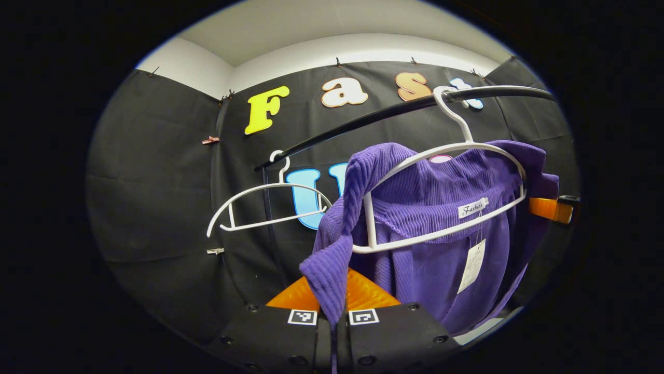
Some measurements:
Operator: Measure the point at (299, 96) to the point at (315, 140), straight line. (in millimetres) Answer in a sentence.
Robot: The real-world distance between the point at (299, 96) and the point at (315, 140) is approximately 651 millimeters.
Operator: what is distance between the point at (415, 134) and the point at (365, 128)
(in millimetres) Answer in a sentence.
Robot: The Euclidean distance from the point at (415, 134) to the point at (365, 128) measures 214 millimeters.
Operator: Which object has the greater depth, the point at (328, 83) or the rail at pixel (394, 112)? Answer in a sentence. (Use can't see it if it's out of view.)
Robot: For the point at (328, 83) versus the rail at pixel (394, 112), the deeper object is the point at (328, 83).
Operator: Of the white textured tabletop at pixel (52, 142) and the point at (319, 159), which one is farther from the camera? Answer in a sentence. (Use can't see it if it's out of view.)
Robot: can't see it
